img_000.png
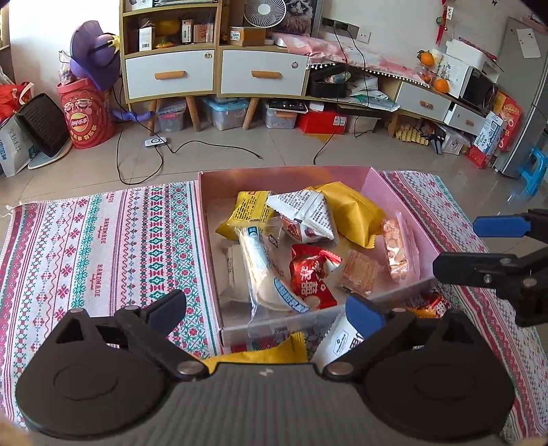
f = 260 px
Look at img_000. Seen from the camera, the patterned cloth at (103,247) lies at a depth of 10.1 inches.
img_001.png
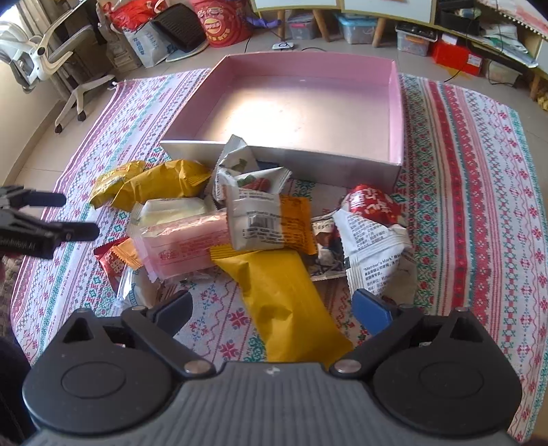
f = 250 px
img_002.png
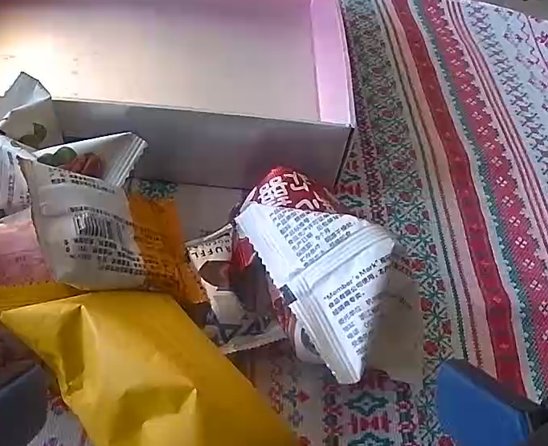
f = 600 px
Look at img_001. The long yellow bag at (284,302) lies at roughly 6.1 inches from the camera.
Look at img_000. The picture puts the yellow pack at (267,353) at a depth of 6.8 inches.
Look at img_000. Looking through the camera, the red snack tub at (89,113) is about 33.2 inches away.
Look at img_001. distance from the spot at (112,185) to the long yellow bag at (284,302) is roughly 10.3 inches
